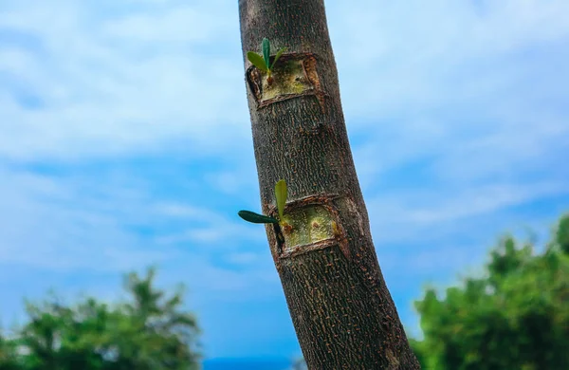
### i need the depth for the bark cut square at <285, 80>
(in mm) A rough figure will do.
382 mm

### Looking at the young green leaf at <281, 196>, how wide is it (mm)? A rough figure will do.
5 mm

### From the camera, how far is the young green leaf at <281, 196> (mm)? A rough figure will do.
356 mm

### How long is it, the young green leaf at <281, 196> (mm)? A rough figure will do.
16 mm

